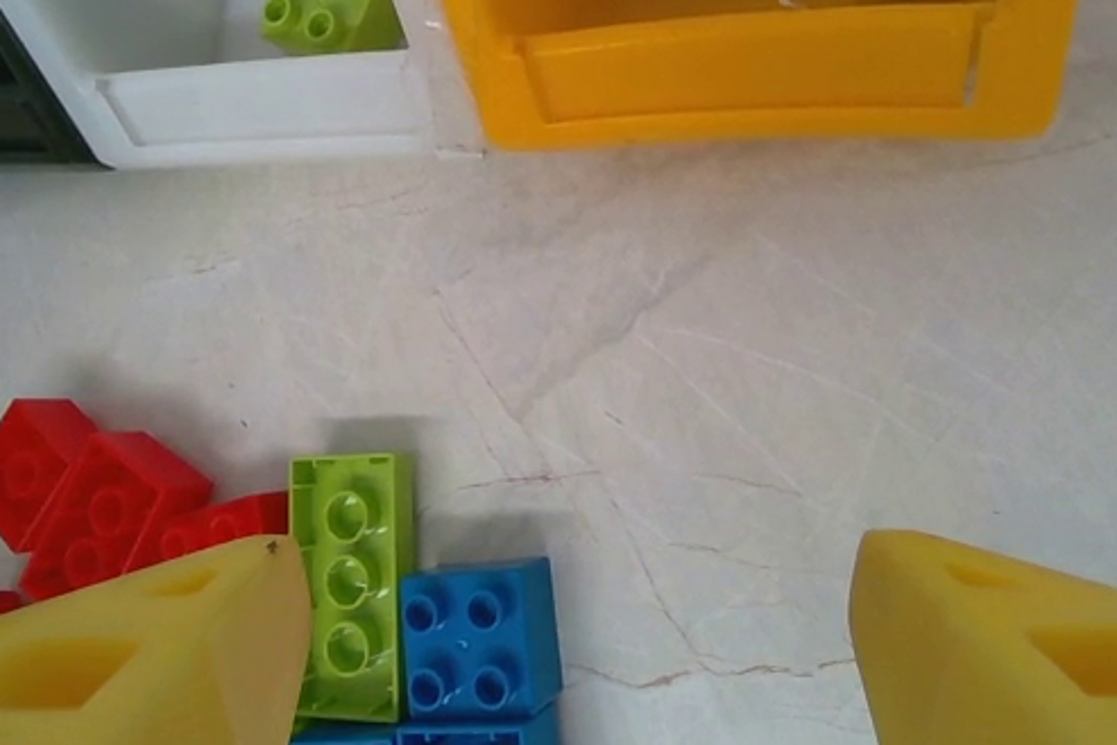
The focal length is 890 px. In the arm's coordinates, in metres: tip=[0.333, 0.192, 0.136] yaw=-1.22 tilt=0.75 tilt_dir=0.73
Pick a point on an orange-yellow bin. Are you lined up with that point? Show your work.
Orange-yellow bin: pixel (753, 73)
Going straight down, the gripper lands at: (747, 508)
Offset right in the picture ≈ 0.012 m
Offset up in the picture ≈ 0.088 m
Picture right, in the arm's axes = (cos(yaw), sin(yaw)) = (cos(-1.22), sin(-1.22)) = (0.344, -0.939)
Picture up, in the arm's axes = (-sin(yaw), cos(yaw)) = (0.939, 0.344)
Move = offset right × picture right + offset up × picture up = 0.012 × (0.344, -0.939) + 0.088 × (0.939, 0.344) = (0.087, 0.019) m
New position = tip + move = (0.333, 0.192) + (0.087, 0.019) = (0.420, 0.211) m
Distance to move = √(0.087² + 0.019²) = 0.089 m
Lined up (within 0.02 m)? 0.089 ≥ 0.02, so no
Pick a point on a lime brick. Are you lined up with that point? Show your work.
Lime brick: pixel (350, 585)
Going straight down, the gripper lands at: (747, 508)
Offset right in the picture ≈ -0.102 m
Offset up in the picture ≈ -0.020 m
Picture right, in the arm's axes = (cos(yaw), sin(yaw)) = (cos(-1.22), sin(-1.22)) = (0.344, -0.939)
Picture up, in the arm's axes = (-sin(yaw), cos(yaw)) = (0.939, 0.344)
Move = offset right × picture right + offset up × picture up = -0.102 × (0.344, -0.939) + (-0.020) × (0.939, 0.344) = (-0.054, 0.089) m
New position = tip + move = (0.333, 0.192) + (-0.054, 0.089) = (0.279, 0.281) m
Distance to move = √((-0.054)² + 0.089²) = 0.104 m
Lined up (within 0.02 m)? 0.104 ≥ 0.02, so no
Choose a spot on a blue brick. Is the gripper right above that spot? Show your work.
Blue brick: pixel (476, 635)
Going straight down, the gripper lands at: (747, 508)
Offset right in the picture ≈ -0.060 m
Offset up in the picture ≈ -0.028 m
Picture right, in the arm's axes = (cos(yaw), sin(yaw)) = (cos(-1.22), sin(-1.22)) = (0.344, -0.939)
Picture up, in the arm's axes = (-sin(yaw), cos(yaw)) = (0.939, 0.344)
Move = offset right × picture right + offset up × picture up = -0.060 × (0.344, -0.939) + (-0.028) × (0.939, 0.344) = (-0.047, 0.047) m
New position = tip + move = (0.333, 0.192) + (-0.047, 0.047) = (0.286, 0.239) m
Distance to move = √((-0.047)² + 0.047²) = 0.066 m
Lined up (within 0.02 m)? 0.066 ≥ 0.02, so no
